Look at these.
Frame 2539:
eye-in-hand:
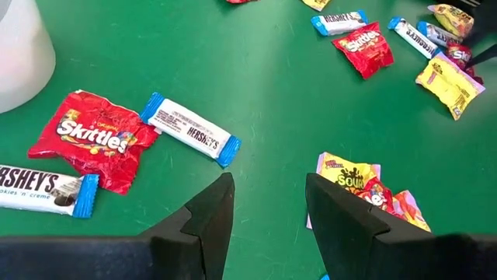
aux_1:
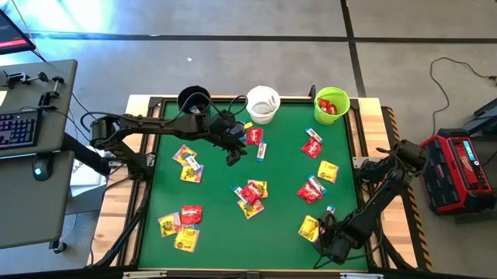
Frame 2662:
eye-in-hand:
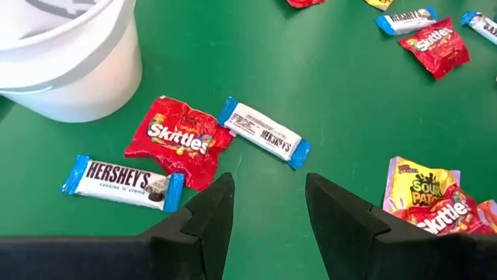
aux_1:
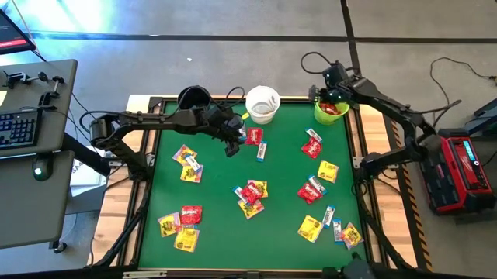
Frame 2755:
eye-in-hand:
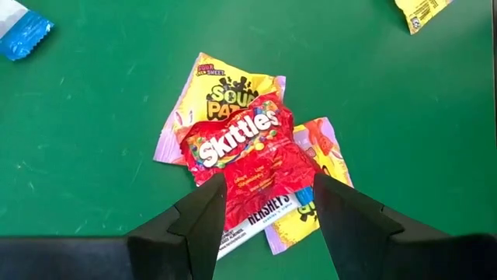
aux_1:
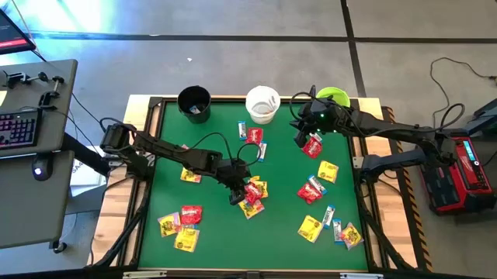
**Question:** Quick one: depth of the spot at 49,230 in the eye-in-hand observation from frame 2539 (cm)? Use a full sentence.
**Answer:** The spot at 49,230 in the eye-in-hand observation from frame 2539 is at a depth of 18.7 cm.

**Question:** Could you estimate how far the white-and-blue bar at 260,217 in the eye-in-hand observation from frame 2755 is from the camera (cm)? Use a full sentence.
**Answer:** The distance between the lens and the white-and-blue bar at 260,217 in the eye-in-hand observation from frame 2755 is 16.3 cm.

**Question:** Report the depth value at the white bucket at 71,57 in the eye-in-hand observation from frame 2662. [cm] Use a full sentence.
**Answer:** The range from the camera to the white bucket at 71,57 in the eye-in-hand observation from frame 2662 is 14.6 cm.

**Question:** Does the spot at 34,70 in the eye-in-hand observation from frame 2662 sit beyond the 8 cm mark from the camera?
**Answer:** yes

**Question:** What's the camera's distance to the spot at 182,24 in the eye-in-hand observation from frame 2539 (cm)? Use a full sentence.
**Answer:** The spot at 182,24 in the eye-in-hand observation from frame 2539 appears at a camera distance of 28.7 cm.

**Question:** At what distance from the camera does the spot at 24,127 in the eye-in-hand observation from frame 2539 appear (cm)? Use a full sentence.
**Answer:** Seen from the camera, the spot at 24,127 in the eye-in-hand observation from frame 2539 lies at a depth of 20.7 cm.

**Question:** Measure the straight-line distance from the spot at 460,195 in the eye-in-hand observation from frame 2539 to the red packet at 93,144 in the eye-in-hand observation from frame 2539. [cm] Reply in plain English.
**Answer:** Straight-line distance, the spot at 460,195 in the eye-in-hand observation from frame 2539 to the red packet at 93,144 in the eye-in-hand observation from frame 2539: 40.5 cm.

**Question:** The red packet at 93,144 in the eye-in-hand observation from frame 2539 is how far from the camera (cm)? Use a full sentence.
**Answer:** From where the picture was taken, the red packet at 93,144 in the eye-in-hand observation from frame 2539 is about 20.7 cm away.

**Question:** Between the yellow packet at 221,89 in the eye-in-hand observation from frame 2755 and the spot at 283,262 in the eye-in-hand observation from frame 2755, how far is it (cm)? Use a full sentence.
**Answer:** Between the spot at 283,262 in the eye-in-hand observation from frame 2755 and the yellow packet at 221,89 in the eye-in-hand observation from frame 2755, the distance is 12.7 cm.

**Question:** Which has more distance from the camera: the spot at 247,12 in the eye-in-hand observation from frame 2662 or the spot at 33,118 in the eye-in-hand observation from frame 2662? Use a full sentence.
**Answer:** For the spot at 33,118 in the eye-in-hand observation from frame 2662 versus the spot at 247,12 in the eye-in-hand observation from frame 2662, the deeper object is the spot at 247,12 in the eye-in-hand observation from frame 2662.

